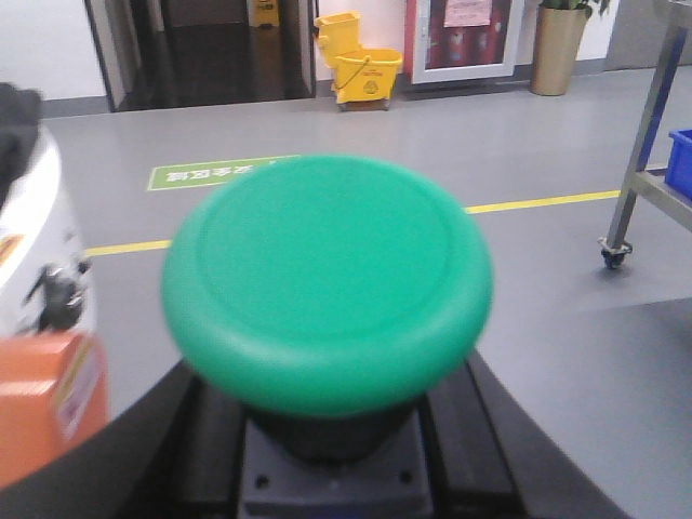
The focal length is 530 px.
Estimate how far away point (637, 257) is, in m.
1.974
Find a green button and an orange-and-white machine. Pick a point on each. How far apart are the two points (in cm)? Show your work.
Green button: at (327, 279), depth ~ 7.3 cm
Orange-and-white machine: at (43, 369), depth ~ 49.1 cm
Offset across the image ~ 28.5 cm
Depth offset = 49.1 - 7.3 = 41.8 cm
Straight-line distance = sqrt(offset across the image**2 + depth offset**2) = sqrt(28.5**2 + 41.8**2) = 50.6 cm
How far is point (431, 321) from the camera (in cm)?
6.7
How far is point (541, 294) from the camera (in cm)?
182.1
